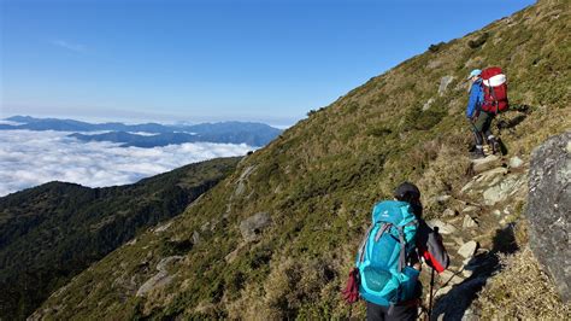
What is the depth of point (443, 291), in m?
6.512
